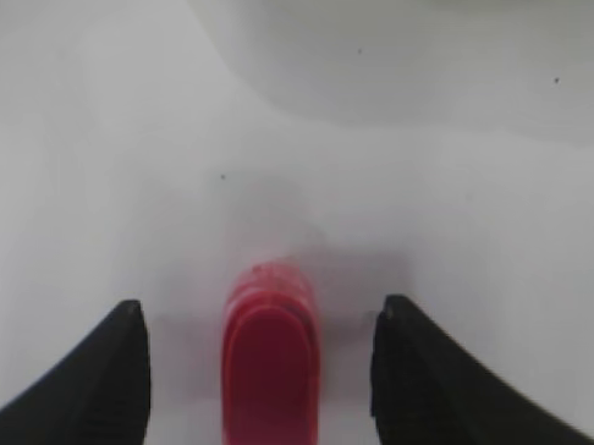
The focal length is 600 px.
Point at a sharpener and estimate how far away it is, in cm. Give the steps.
Position in the image: (271, 378)
Edges: (220, 361), (320, 361)
Apparent size = 320 - 220 = 100 px
Actual size: about 1.9 cm
Distance = focal length * actual size / apparent size = 600 * 1.9 / 100 = 11.4 cm
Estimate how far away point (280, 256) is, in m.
0.146
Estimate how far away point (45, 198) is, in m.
0.149
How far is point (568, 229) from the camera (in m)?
0.143
